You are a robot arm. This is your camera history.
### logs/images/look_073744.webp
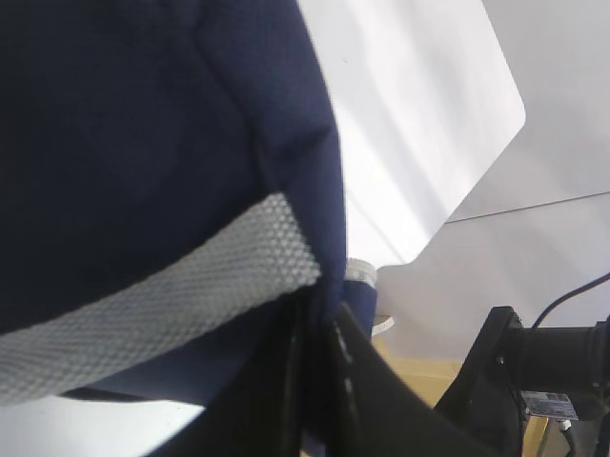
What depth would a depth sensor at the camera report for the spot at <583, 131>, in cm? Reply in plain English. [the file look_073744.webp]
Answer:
Roughly 82.9 centimeters from the viewpoint.
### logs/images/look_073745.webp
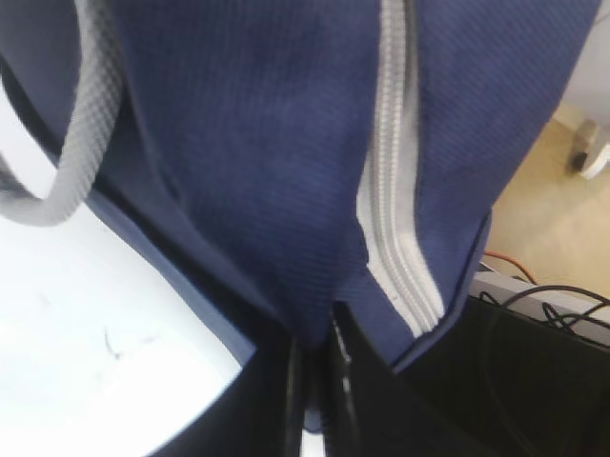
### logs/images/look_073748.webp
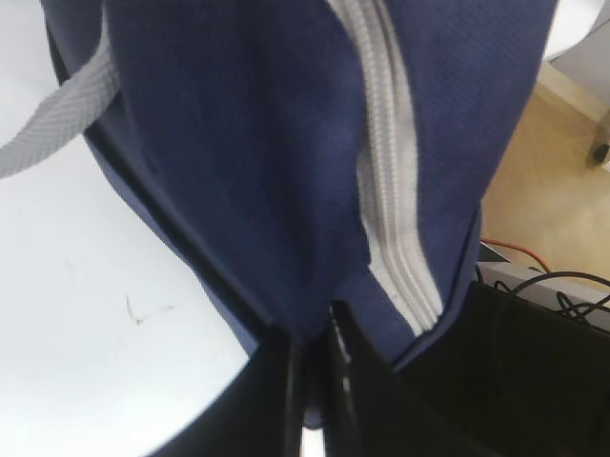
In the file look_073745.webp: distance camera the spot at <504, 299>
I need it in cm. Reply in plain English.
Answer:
84.7 centimeters, roughly.
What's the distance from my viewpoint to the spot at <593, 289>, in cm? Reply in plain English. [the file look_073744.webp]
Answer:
Close to 99.4 centimeters.
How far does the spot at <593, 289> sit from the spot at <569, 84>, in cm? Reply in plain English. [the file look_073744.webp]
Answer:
The distance is about 45.7 centimeters.
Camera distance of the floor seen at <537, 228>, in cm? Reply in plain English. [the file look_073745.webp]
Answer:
The depth is 123.5 centimeters.
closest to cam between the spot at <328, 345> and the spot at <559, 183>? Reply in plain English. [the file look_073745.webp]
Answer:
The nearer one is the spot at <328, 345>.
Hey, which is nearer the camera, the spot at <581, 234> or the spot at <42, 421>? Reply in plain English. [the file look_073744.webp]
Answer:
The spot at <42, 421>.
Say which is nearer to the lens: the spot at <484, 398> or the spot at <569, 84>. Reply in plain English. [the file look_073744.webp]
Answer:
The spot at <484, 398> is closest.
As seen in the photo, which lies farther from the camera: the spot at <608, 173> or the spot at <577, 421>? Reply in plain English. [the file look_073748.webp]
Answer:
The farther one is the spot at <608, 173>.
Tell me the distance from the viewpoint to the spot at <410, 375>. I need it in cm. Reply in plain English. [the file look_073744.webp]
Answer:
Its depth is about 155.8 centimeters.
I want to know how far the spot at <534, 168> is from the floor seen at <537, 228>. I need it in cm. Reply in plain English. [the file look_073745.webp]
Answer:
About 16.2 centimeters apart.
